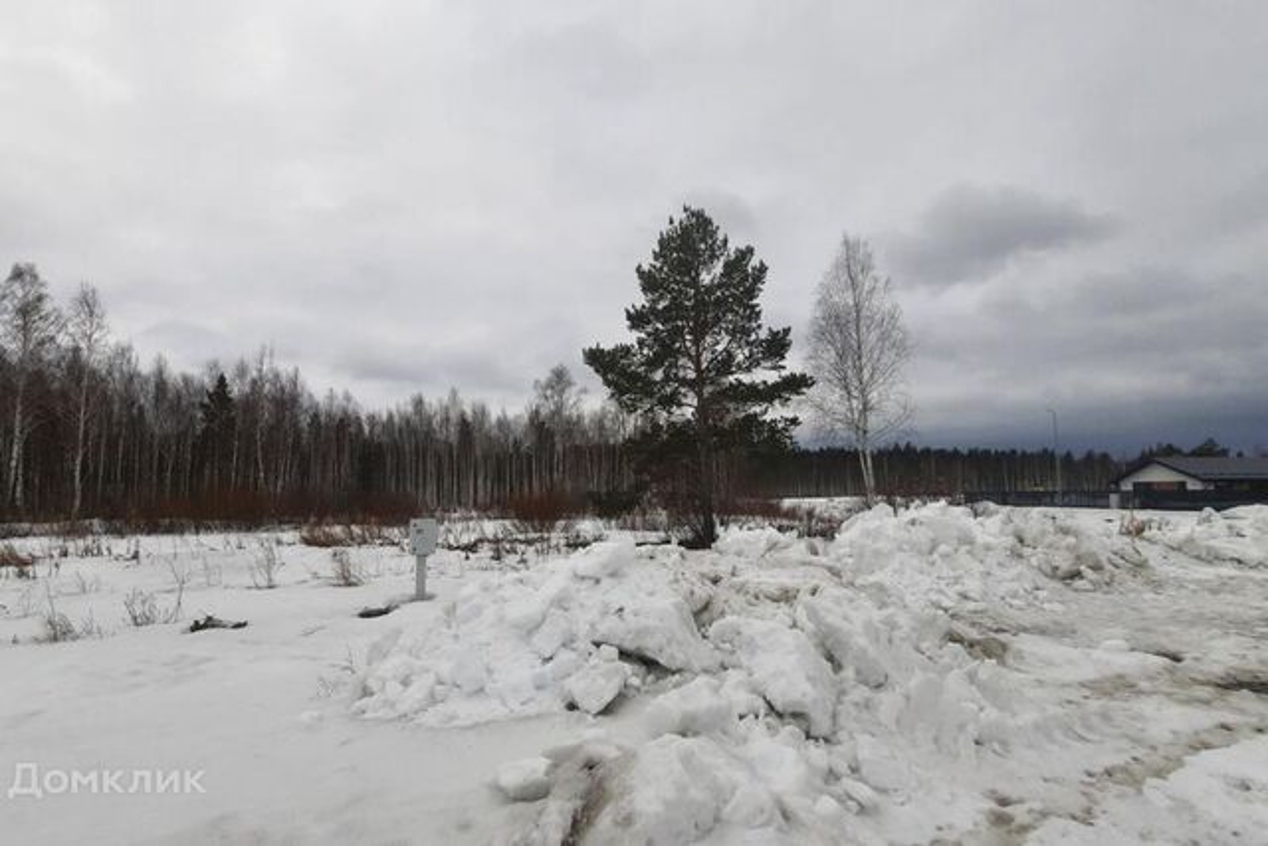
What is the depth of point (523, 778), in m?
2.648
